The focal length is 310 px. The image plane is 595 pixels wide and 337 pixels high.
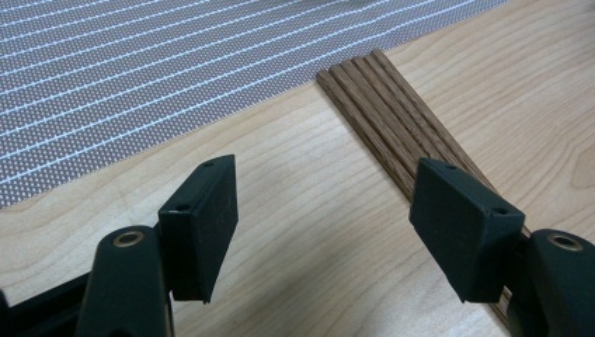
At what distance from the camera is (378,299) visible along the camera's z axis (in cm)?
12.2

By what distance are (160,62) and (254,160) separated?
0.267 ft

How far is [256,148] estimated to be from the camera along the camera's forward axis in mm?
149

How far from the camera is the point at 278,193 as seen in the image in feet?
0.457

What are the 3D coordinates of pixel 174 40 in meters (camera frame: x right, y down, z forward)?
(-0.072, -0.075, 0.176)

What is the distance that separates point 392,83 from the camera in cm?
17.0

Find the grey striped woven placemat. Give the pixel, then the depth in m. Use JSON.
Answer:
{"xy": [141, 77], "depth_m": 0.162}

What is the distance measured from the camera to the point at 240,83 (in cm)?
16.5

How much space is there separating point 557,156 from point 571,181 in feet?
0.049

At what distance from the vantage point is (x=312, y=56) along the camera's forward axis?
0.590 ft

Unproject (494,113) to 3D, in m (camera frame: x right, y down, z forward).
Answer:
(0.113, -0.032, 0.174)

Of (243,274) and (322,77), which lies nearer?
(243,274)

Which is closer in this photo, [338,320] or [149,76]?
[338,320]

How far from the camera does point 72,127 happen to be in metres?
0.145

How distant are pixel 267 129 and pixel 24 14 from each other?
160 millimetres

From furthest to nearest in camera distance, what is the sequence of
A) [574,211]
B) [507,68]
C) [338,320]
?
[507,68]
[574,211]
[338,320]

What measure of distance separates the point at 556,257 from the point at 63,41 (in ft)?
0.754

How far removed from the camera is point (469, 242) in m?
0.073
